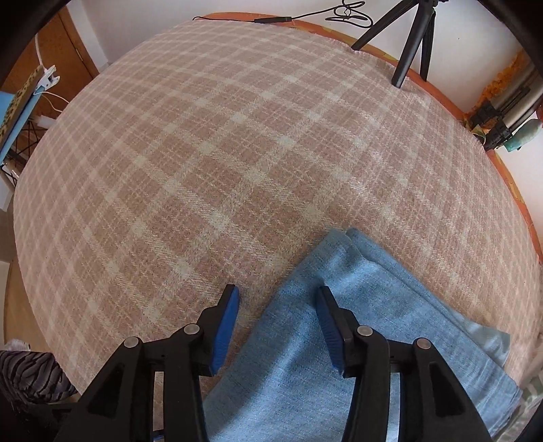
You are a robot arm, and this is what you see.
how far between the surface at (357, 157) and the surface at (405, 265)
a) 4.8 centimeters
b) 2.5 centimeters
c) 1.3 centimeters
d) 9.2 centimeters
-> d
Depth-wise, which is further back, the surface at (303, 123) or the surface at (405, 265)?
a) the surface at (303, 123)
b) the surface at (405, 265)
-> a
What's the depth of the surface at (357, 157) in this frame?
a) 15.1 centimeters
b) 30.6 centimeters
-> a
